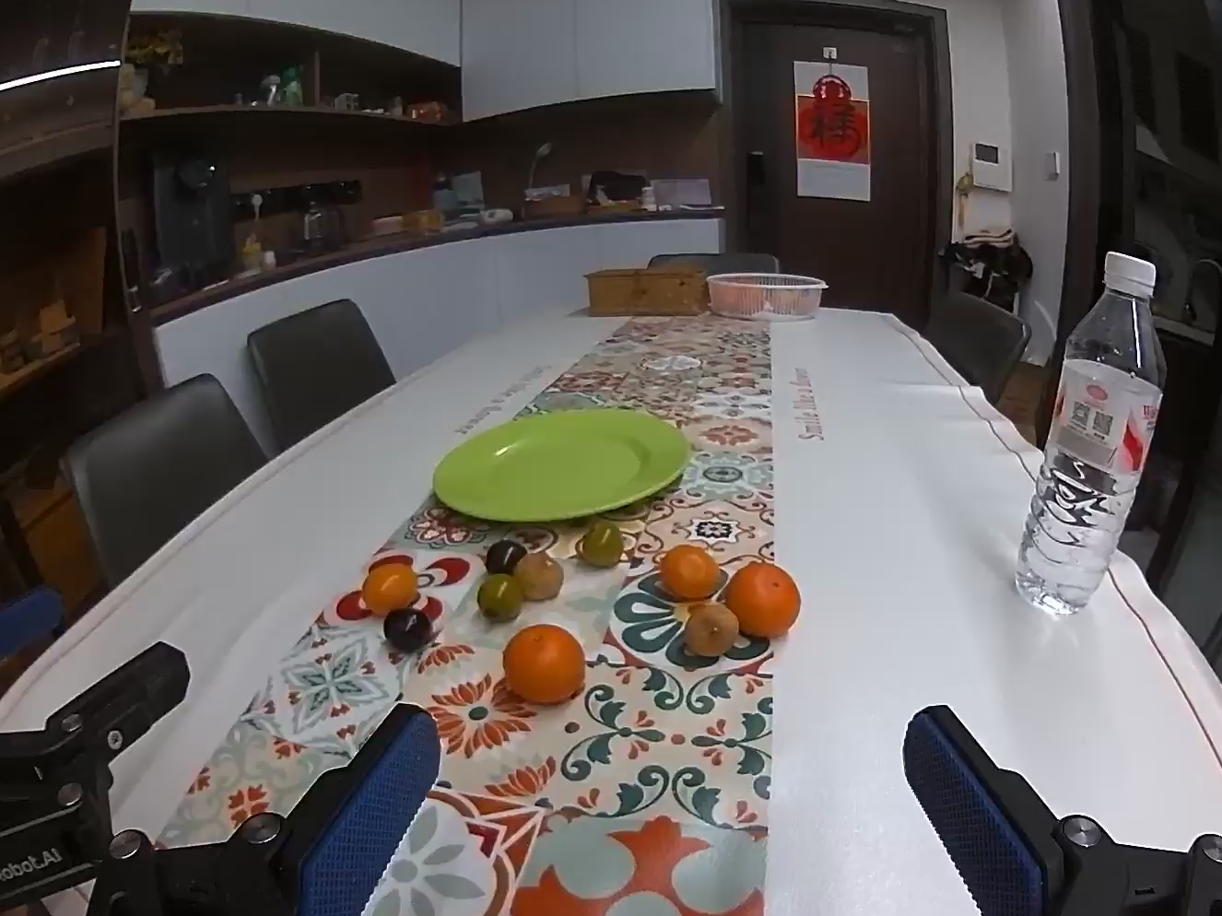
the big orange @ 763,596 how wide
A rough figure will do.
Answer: 0.03 metres
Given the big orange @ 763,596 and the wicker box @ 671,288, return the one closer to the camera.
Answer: the big orange
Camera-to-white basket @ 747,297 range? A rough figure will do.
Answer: 1.09 metres
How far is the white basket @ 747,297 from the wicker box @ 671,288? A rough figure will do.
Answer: 0.16 metres
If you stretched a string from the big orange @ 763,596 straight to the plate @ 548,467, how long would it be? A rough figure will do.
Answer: 0.27 metres
